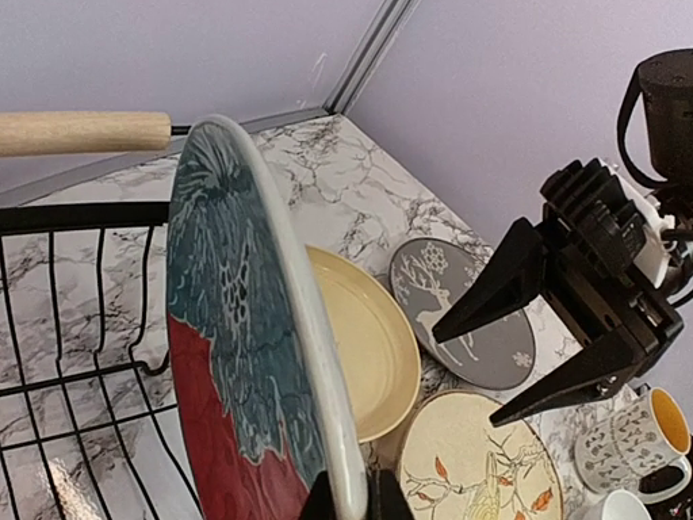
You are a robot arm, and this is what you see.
Compare the depth of the surface at (244, 375) and the surface at (245, 44). Which is farther? Tell me briefly. Answer: The surface at (245, 44), by depth.
distance from camera to the surface at (61, 312) (cm)? Tell me briefly. Answer: 30 cm or so.
From this vantage point, how far off is the surface at (134, 320) (cm)? Tell me briefly. Answer: Around 33 cm.
what depth is the surface at (448, 60) at
Give it in cm. Answer in a sentence. Answer: Its depth is about 65 cm.
